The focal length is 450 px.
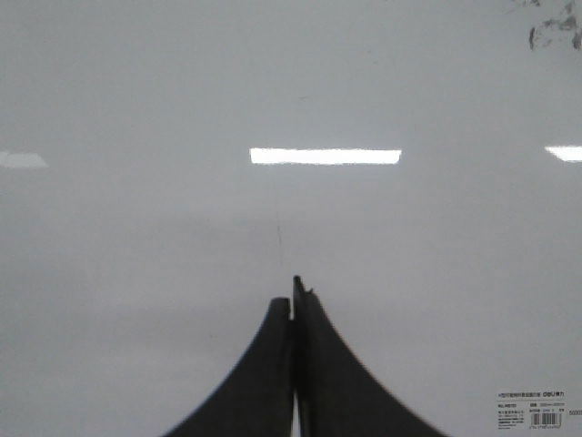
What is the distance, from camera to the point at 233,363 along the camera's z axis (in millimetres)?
317

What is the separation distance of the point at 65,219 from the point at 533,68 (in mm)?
342

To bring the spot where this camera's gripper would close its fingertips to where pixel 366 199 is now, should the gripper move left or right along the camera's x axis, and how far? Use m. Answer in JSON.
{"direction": "right", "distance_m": 0.051}

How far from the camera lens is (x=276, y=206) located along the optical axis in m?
0.315

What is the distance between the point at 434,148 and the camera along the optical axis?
0.312 metres

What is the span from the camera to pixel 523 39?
0.312 m

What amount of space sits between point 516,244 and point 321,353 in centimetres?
27.2

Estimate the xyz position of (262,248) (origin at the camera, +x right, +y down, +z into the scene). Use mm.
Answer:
(-18, 29, 315)

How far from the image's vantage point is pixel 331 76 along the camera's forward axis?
1.027 ft

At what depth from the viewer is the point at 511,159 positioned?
31.1 centimetres

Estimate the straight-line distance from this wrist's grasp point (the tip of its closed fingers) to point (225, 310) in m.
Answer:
0.210

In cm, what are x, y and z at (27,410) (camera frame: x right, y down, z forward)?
(-18.7, 14.5, 32.4)

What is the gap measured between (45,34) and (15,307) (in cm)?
19.2

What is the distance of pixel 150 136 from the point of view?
31.5cm

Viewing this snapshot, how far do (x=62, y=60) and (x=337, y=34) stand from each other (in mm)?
192

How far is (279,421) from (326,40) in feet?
0.948

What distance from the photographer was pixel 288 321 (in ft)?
0.320

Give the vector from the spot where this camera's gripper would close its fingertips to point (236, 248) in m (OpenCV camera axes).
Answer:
(-0.039, -0.004, 0.199)

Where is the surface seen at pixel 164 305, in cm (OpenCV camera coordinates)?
(-8.8, 6.9, 31.7)

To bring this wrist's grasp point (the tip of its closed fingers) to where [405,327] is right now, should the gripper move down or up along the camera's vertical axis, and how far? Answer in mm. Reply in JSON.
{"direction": "down", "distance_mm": 51}

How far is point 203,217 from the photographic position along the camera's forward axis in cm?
31.6

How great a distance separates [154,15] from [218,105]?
75 mm
